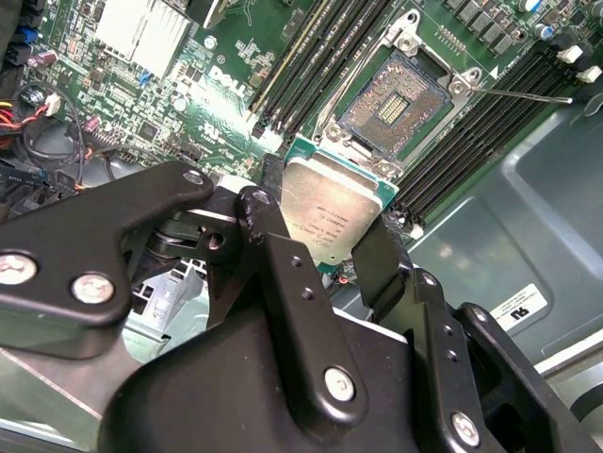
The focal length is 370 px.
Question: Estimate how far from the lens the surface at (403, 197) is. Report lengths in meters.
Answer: 0.29 meters

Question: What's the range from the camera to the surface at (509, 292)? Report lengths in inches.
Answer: 8 inches

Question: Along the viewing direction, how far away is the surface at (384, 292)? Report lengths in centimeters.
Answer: 13 centimeters

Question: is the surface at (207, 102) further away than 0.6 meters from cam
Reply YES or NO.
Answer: NO

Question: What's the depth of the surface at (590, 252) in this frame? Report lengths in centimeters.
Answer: 19 centimeters

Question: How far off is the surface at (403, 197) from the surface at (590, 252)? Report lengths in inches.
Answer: 5 inches

